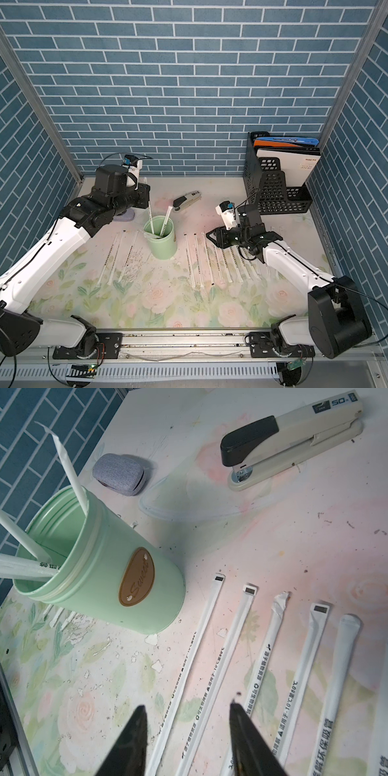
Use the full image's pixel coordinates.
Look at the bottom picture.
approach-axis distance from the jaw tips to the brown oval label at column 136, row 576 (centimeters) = 13.7
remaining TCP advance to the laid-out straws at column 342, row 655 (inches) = 3.4
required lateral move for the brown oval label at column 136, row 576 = left
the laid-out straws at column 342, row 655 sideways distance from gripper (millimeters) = 138 right
